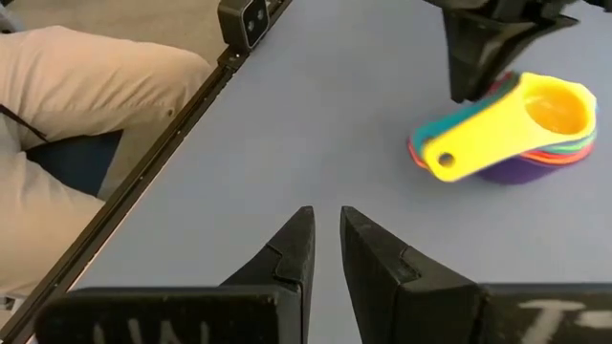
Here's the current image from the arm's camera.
Tell me: point (257, 240) or point (92, 24), which is nearer the camera? point (257, 240)
closer one? point (142, 37) / point (419, 91) point (419, 91)
How far is it from point (219, 149) over to point (257, 240)? Use centimeters. A rough figure will do. Spell it out. nine centimetres
what depth is point (464, 272) at
Use centimeters. A rough figure will do. Spell it out. twenty-four centimetres
So which is further, point (219, 149) or point (492, 102)? point (219, 149)
What's the 3D distance point (464, 272) to point (419, 91)? Use centimeters. A rough figure will do. Spell it out. seventeen centimetres
What is the true 3D distance from point (492, 102) to point (92, 24)? Use centimeters. A rough figure will do. Spell it out. one hundred seventy-one centimetres
